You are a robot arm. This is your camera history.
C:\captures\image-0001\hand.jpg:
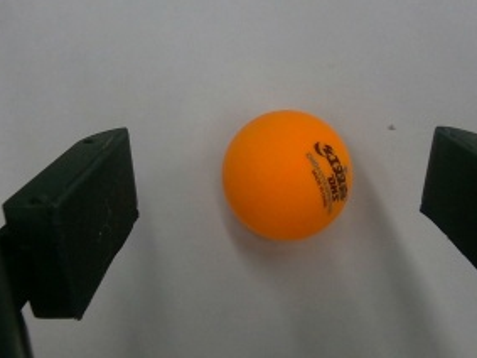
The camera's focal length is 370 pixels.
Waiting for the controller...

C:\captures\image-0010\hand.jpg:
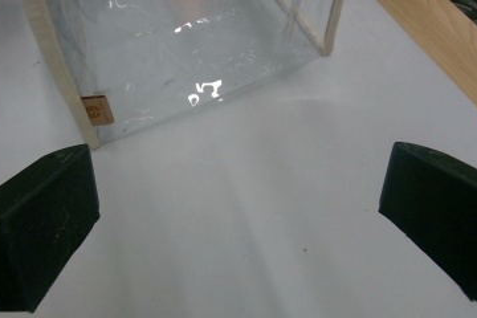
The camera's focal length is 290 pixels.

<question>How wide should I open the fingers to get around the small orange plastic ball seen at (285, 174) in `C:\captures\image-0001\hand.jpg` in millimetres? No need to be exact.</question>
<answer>37</answer>
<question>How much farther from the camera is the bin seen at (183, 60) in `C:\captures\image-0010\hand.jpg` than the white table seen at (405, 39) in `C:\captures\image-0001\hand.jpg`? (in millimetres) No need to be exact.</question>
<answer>139</answer>
